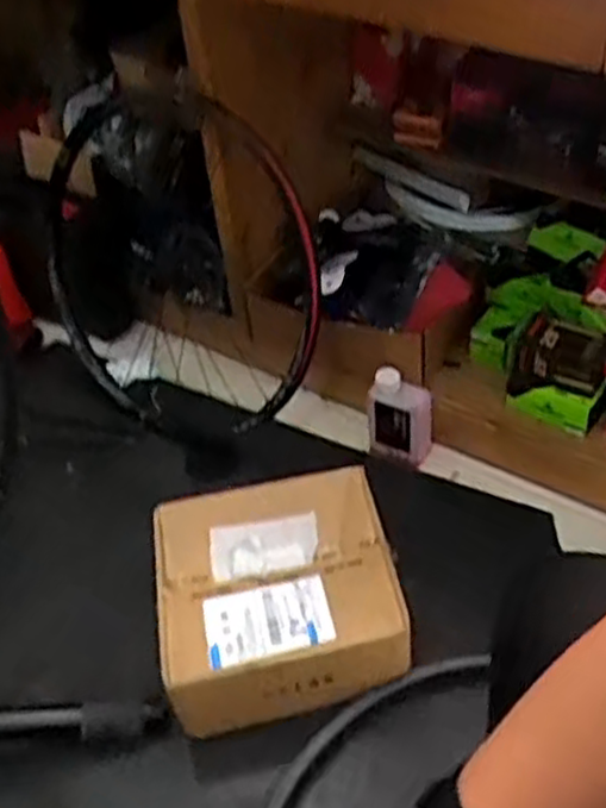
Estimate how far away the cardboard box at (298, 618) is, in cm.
106.0
